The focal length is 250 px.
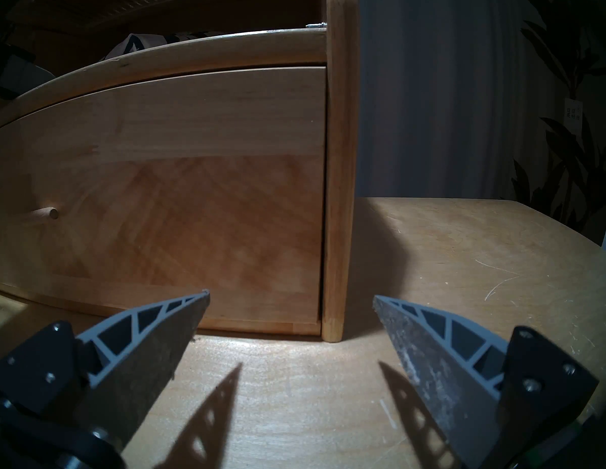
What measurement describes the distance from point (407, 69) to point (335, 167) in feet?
3.17

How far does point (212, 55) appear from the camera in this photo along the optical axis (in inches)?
3.80

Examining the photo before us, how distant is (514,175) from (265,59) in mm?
1264

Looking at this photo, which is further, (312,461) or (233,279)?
(233,279)

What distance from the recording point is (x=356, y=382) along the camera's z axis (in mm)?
131

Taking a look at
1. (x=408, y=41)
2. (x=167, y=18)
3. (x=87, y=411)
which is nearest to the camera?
(x=87, y=411)

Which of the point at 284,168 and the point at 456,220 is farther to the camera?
the point at 456,220

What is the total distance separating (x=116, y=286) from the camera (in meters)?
0.15

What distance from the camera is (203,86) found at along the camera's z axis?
0.10 metres

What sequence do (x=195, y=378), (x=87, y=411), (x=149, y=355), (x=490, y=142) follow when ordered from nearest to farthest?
(x=87, y=411), (x=149, y=355), (x=195, y=378), (x=490, y=142)

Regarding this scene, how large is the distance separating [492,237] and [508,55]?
1048 millimetres

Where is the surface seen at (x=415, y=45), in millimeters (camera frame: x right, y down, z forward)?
(413, -679, 782)

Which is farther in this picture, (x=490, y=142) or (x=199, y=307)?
(x=490, y=142)

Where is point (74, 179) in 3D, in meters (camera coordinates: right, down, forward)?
(-0.131, -0.031, 0.118)

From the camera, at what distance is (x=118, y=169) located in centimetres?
11.5

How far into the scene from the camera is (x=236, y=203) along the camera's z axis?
0.398 ft

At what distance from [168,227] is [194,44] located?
92 mm

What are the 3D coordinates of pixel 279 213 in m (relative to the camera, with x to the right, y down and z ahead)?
(-0.012, -0.010, 0.123)

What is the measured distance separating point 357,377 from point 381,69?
38.70 inches

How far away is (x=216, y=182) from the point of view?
11.7cm

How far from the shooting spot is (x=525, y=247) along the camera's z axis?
279 mm

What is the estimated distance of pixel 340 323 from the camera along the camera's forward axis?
15.2 cm

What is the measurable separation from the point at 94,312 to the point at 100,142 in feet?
0.43
